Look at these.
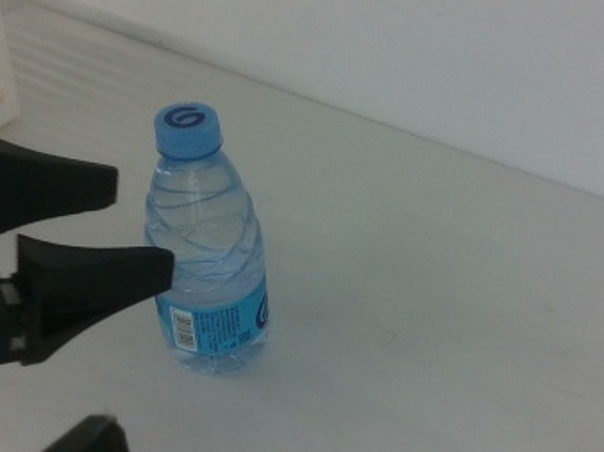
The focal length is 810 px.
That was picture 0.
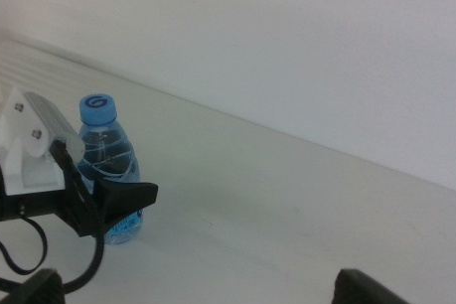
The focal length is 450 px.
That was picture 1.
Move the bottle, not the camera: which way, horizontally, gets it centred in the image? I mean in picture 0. right
